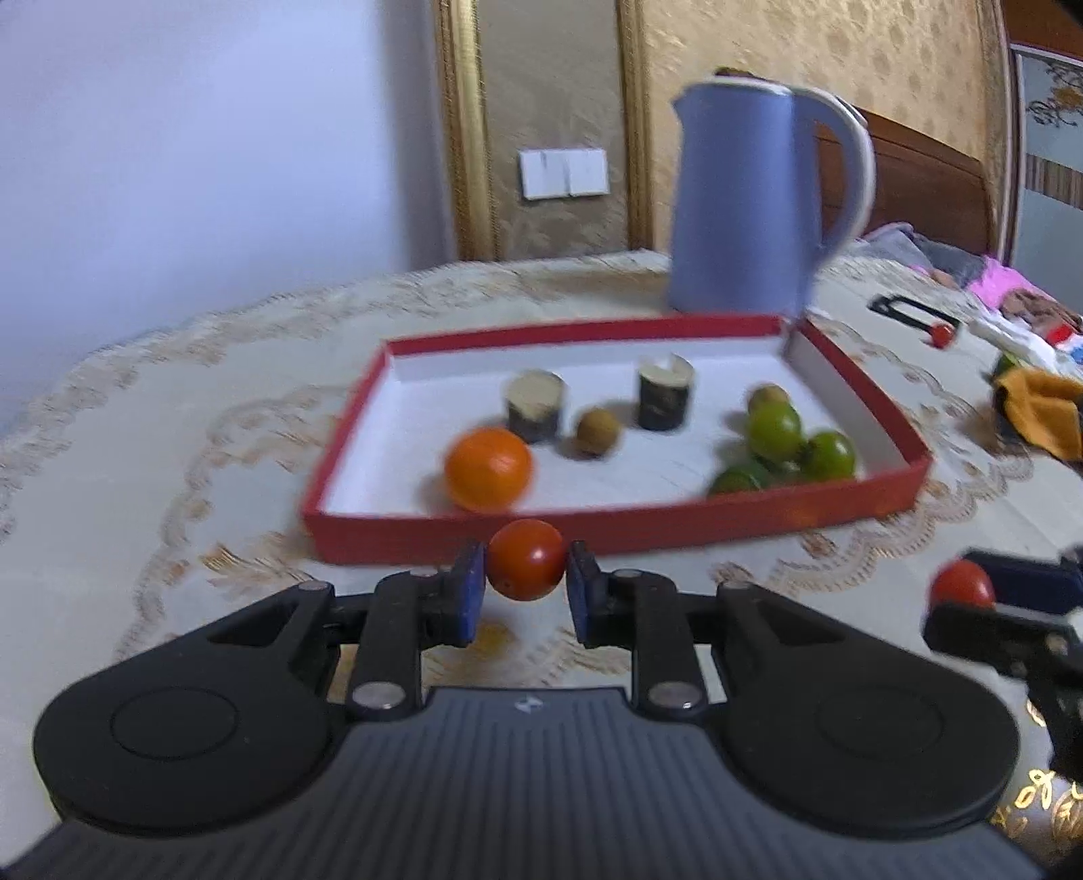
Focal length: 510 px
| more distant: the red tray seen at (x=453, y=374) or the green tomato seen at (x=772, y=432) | the red tray |
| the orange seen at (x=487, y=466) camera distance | 231 millimetres |
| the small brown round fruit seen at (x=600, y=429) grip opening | 23 millimetres |
